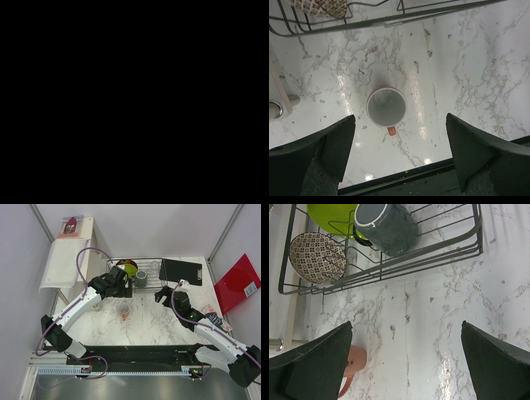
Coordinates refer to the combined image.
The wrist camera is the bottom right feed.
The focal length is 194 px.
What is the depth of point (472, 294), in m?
0.311
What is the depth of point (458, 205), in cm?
36.2
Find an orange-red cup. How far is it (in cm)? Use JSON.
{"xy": [353, 364], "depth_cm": 34.7}
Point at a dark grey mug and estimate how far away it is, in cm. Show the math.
Location: (387, 220)
Endpoints: (369, 240), (403, 205)
Size in the image = √((403 − 369)² + (240 − 205)²) = 49 px
Physical size ≈ 8.1 cm
Depth = focal length × physical size ÷ size in the image = 194 × 8.1 ÷ 49 = 32.1 cm
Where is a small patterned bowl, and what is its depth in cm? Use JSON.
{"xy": [318, 258], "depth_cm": 45.1}
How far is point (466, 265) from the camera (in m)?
0.327
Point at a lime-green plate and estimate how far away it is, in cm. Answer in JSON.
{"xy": [333, 204], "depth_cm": 37.2}
